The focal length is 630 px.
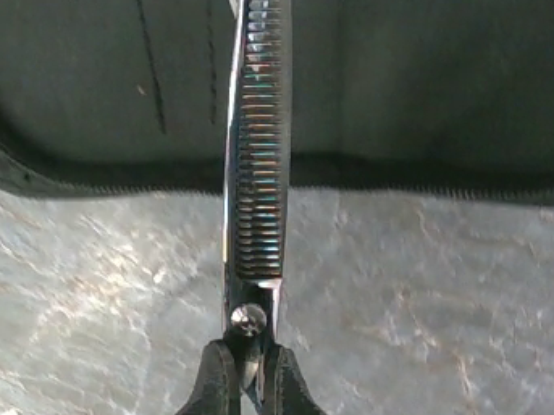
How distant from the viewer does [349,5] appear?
0.589 ft

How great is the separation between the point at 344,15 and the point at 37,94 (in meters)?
0.088

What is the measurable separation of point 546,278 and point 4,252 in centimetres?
17.9

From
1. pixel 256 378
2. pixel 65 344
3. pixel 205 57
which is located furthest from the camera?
pixel 65 344

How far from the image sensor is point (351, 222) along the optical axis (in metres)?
0.202

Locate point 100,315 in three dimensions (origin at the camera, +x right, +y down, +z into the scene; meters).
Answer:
(-0.058, 0.035, 0.203)

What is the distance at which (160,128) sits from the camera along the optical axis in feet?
0.598

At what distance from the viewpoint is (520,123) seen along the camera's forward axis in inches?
7.04

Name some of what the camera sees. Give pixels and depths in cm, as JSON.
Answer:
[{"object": "black zip pouch", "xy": [430, 81], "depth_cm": 18.2}]

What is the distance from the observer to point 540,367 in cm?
22.9

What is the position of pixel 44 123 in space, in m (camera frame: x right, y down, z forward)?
(-0.066, -0.023, 0.180)

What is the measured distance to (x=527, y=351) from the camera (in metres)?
0.226

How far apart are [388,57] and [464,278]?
7.9 cm

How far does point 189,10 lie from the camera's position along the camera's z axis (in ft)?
0.574

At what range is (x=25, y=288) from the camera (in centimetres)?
19.7

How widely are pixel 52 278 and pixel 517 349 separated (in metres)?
0.163

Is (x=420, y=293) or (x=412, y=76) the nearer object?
(x=412, y=76)
